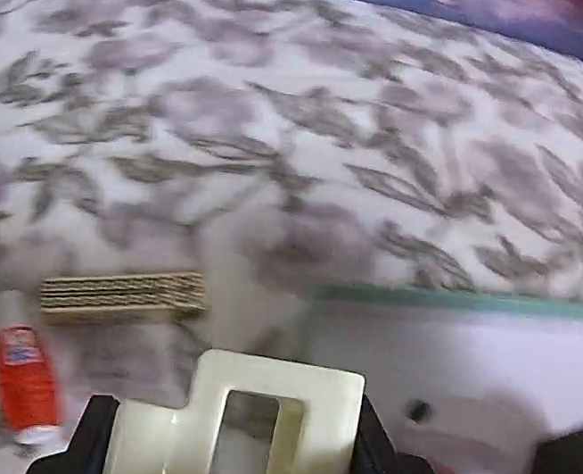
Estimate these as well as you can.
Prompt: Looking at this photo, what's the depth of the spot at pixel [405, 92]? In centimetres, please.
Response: 38.2 cm

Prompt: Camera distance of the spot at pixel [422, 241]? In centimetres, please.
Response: 31.4 cm

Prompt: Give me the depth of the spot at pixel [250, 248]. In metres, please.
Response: 0.294 m

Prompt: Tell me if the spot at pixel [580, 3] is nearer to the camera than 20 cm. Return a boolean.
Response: false

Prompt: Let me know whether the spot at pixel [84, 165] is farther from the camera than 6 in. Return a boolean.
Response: true

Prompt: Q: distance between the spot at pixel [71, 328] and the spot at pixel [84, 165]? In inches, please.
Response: 4.0 in

